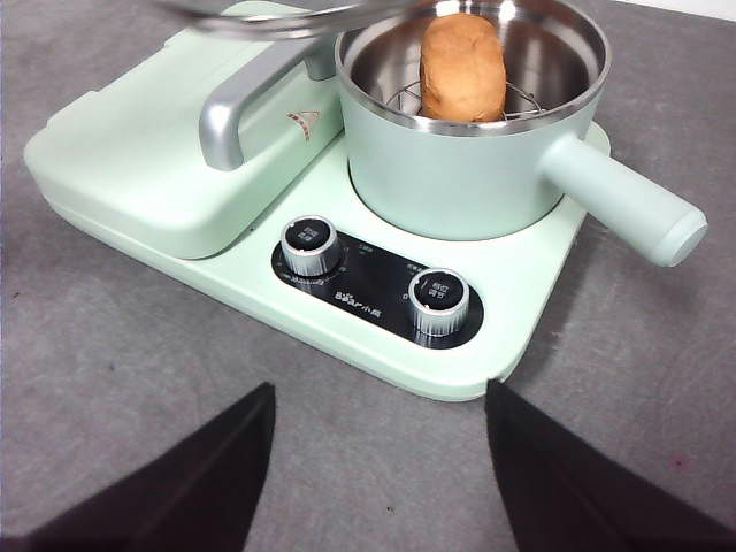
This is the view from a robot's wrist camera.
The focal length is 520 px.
To line the hand up with the potato at (462, 66), how far left or right, and how far up or down? No need to be exact.
Answer: right: 2 inches, up: 3 inches
how far in front of the tool tip is the potato at (462, 66), along the approach
No need to be exact.
Answer: 9 inches
